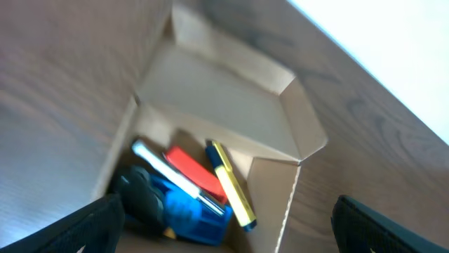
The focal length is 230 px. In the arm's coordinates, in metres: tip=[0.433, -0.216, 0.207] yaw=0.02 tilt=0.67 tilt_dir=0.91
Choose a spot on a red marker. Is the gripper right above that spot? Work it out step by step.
Red marker: pixel (178, 158)
Spot straight below the gripper: (152, 162)
Error right in the picture ≈ 0.026 m
Error up in the picture ≈ 0.005 m
Picture right, in the arm's axes = (cos(yaw), sin(yaw)) = (cos(0.02), sin(0.02)) = (1.000, 0.020)
Picture up, in the arm's axes = (-sin(yaw), cos(yaw)) = (-0.020, 1.000)
Move = error right × picture right + error up × picture up = 0.026 × (1.000, 0.020) + 0.005 × (-0.020, 1.000) = (0.026, 0.006) m
New position = tip + move = (0.433, -0.216) + (0.026, 0.006) = (0.459, -0.210) m
Length of the move = √(0.026² + 0.006²) = 0.027 m
Lined up (within 0.02 m)? 0.027 ≥ 0.02, so no
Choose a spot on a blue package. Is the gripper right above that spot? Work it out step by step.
Blue package: pixel (195, 223)
Spot straight below the gripper: (152, 162)
Error right in the picture ≈ 0.051 m
Error up in the picture ≈ -0.077 m
Picture right, in the arm's axes = (cos(yaw), sin(yaw)) = (cos(0.02), sin(0.02)) = (1.000, 0.020)
Picture up, in the arm's axes = (-sin(yaw), cos(yaw)) = (-0.020, 1.000)
Move = error right × picture right + error up × picture up = 0.051 × (1.000, 0.020) + (-0.077) × (-0.020, 1.000) = (0.053, -0.076) m
New position = tip + move = (0.433, -0.216) + (0.053, -0.076) = (0.486, -0.292) m
Length of the move = √(0.053² + (-0.076)²) = 0.093 m
Lined up (within 0.02 m)? 0.093 ≥ 0.02, so no
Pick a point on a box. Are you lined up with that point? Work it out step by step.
Box: pixel (217, 93)
Spot straight below the gripper: (152, 162)
Error right in the picture ≈ 0.068 m
Error up in the picture ≈ 0.082 m
Picture right, in the arm's axes = (cos(yaw), sin(yaw)) = (cos(0.02), sin(0.02)) = (1.000, 0.020)
Picture up, in the arm's axes = (-sin(yaw), cos(yaw)) = (-0.020, 1.000)
Move = error right × picture right + error up × picture up = 0.068 × (1.000, 0.020) + 0.082 × (-0.020, 1.000) = (0.066, 0.083) m
New position = tip + move = (0.433, -0.216) + (0.066, 0.083) = (0.499, -0.133) m
Length of the move = √(0.066² + 0.083²) = 0.106 m
Lined up (within 0.02 m)? 0.106 ≥ 0.02, so no
